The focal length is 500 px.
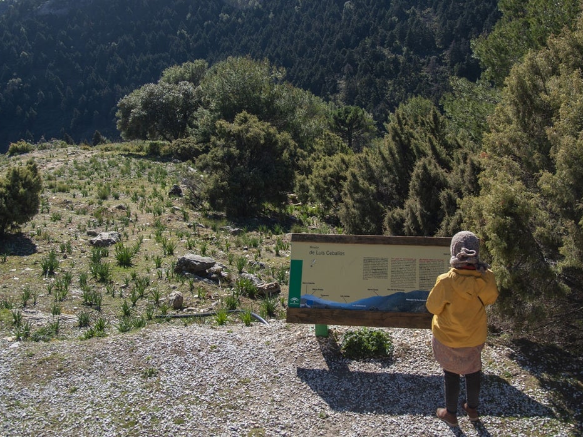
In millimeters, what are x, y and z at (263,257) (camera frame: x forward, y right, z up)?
(10811, -617, -848)

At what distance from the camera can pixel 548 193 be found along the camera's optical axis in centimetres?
507

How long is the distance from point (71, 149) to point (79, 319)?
23.9 meters

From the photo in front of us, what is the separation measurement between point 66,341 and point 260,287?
126 inches

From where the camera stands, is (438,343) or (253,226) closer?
(438,343)

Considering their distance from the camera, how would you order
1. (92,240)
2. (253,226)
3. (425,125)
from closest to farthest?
(92,240)
(425,125)
(253,226)

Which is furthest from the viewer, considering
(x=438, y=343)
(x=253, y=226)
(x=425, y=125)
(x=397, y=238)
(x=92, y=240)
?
(x=253, y=226)

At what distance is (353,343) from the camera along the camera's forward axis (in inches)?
218

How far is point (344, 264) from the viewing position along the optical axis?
5.42m

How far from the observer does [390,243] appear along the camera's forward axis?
534 centimetres

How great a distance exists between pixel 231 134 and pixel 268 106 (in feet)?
33.8

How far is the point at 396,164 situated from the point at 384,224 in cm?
177

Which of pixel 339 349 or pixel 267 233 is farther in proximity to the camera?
pixel 267 233

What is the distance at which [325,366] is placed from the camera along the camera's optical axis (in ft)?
17.4

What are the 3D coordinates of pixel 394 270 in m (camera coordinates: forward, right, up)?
(5.37, 1.09, -0.55)

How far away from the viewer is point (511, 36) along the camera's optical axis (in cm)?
1620

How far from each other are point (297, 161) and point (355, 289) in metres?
13.8

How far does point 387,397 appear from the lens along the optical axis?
484 cm

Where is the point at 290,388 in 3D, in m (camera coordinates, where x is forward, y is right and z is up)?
(4.93, -0.02, -1.68)

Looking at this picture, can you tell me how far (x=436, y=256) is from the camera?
533cm

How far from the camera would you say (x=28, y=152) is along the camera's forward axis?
2769 cm

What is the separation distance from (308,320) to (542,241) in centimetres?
246

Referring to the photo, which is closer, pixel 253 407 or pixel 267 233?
pixel 253 407
